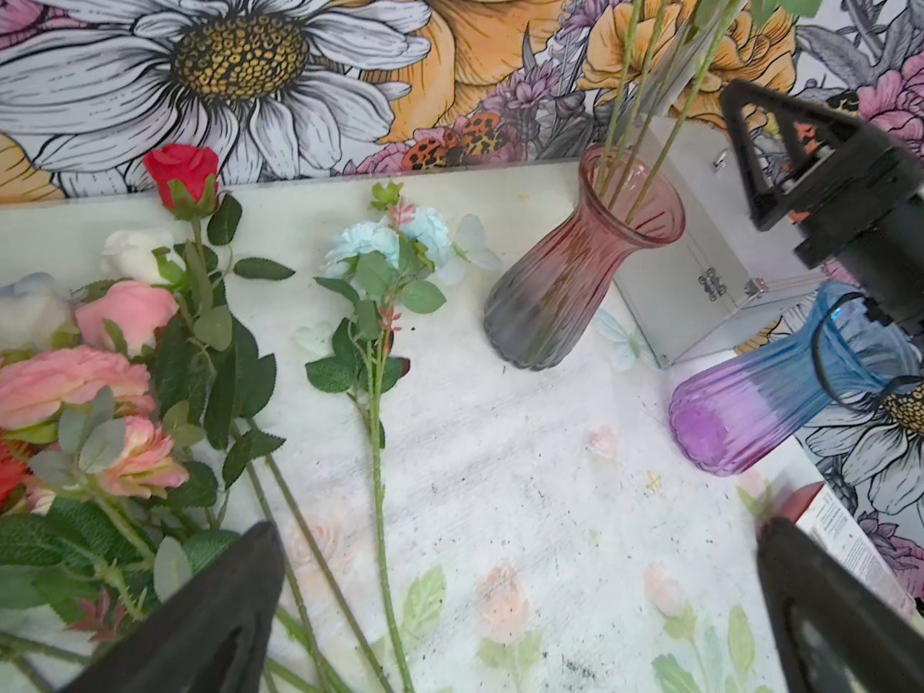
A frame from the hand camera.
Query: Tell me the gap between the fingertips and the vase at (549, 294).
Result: Around 354 mm, I'd say.
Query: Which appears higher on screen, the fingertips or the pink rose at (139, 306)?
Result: The pink rose at (139, 306) is higher in the picture.
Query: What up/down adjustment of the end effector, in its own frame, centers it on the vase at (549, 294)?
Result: The TCP, moving up or down in the tool frame to center on the vase at (549, 294), needs to go 127 mm down.
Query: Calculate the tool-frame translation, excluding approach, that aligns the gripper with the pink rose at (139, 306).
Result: The gripper should go 276 mm left and 86 mm down.
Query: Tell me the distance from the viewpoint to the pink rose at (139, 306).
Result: Maybe 346 mm.
